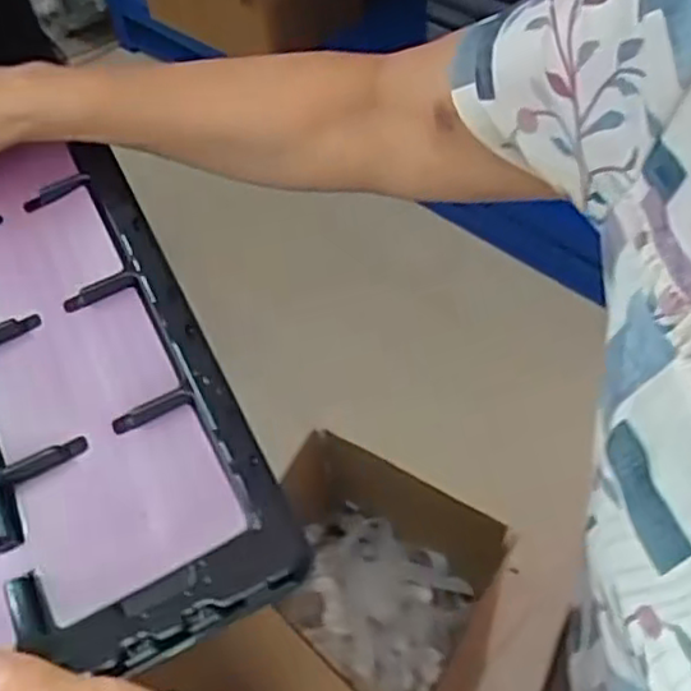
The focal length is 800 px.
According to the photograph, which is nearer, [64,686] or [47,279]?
[64,686]

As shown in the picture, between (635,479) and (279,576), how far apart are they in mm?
150

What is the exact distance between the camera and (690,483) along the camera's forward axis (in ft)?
0.958

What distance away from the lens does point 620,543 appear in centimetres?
31.8

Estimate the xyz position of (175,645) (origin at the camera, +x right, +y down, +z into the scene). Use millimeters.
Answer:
(-71, 123, 342)

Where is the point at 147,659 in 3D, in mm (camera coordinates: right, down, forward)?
(-81, 127, 337)

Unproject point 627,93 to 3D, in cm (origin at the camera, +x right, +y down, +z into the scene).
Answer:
(10.7, -9.6, 30.2)

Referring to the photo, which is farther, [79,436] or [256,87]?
[256,87]

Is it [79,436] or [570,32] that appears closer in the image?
[570,32]

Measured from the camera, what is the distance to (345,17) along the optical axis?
1874 mm

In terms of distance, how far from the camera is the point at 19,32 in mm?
1268

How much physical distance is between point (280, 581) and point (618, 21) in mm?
263

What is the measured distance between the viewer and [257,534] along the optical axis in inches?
13.89

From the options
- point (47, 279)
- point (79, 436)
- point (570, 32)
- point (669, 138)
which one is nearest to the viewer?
point (669, 138)

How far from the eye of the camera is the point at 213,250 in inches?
35.73

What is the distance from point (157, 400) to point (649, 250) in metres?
0.236

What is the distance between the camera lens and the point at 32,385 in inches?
16.11

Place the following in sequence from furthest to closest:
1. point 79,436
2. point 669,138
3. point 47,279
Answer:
point 47,279
point 79,436
point 669,138

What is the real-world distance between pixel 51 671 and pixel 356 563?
2.640 feet

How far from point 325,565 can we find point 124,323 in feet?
2.307

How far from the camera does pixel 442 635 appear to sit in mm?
1008

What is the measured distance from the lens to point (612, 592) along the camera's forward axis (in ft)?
1.065

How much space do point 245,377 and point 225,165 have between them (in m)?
0.540
